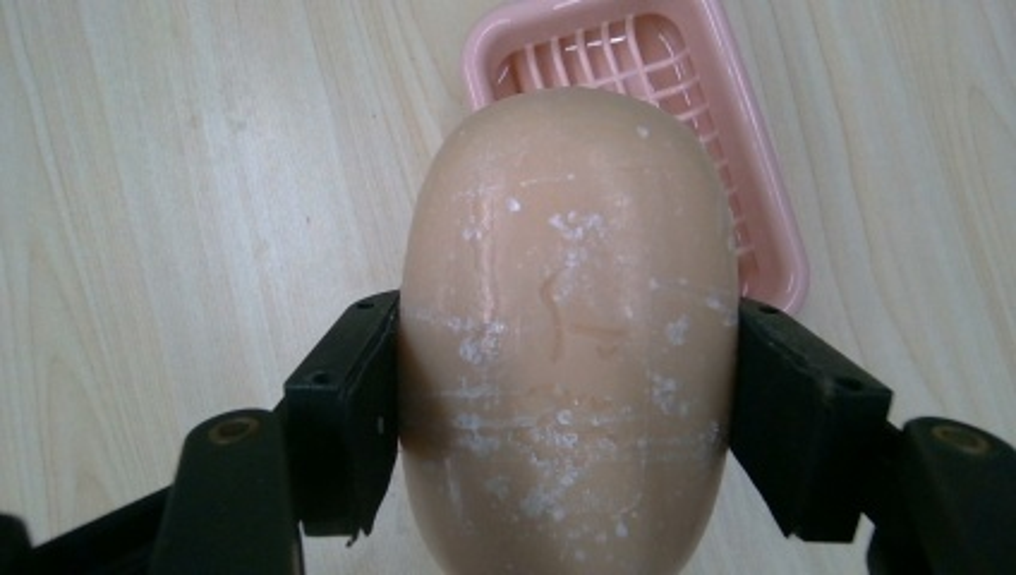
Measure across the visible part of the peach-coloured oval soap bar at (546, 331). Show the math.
Real size ≈ 5.2 cm
Edges: (401, 331), (734, 331)
Size in pixels = 734 - 401 = 333 px
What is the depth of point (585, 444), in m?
0.071
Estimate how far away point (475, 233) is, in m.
0.074
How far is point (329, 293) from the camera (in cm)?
19.1
